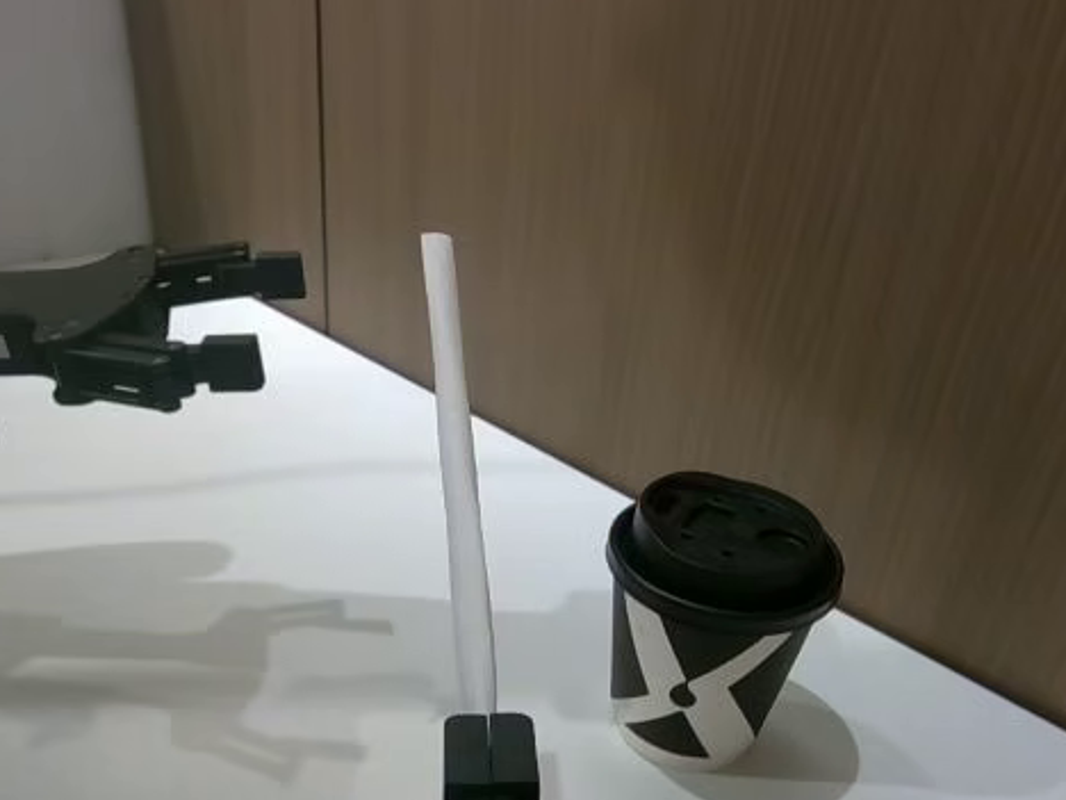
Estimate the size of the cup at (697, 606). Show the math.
Actual span: about 12.2 cm
Edges: (623, 735), (768, 487)
Span in the image = sqrt((768 - 623)^2 + (735 - 487)^2) = 287 px
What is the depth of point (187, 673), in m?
0.43
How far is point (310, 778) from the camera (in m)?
0.38
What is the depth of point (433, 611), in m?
0.47
